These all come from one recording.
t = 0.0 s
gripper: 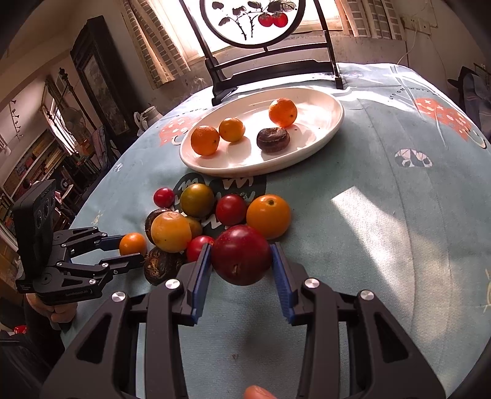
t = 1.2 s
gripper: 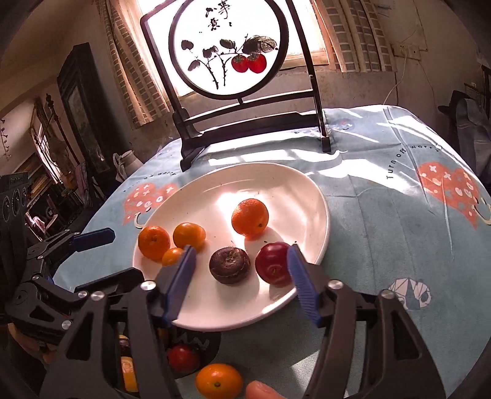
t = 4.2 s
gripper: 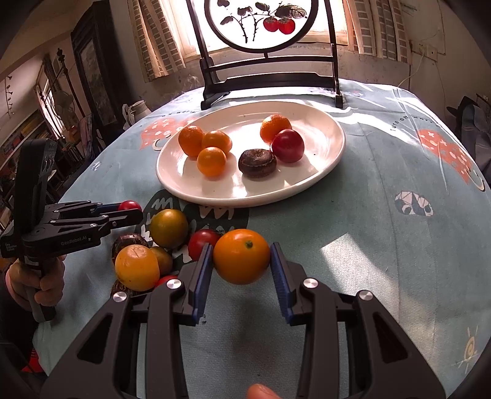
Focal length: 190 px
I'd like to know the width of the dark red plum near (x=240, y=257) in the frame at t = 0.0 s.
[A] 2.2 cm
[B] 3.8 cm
B
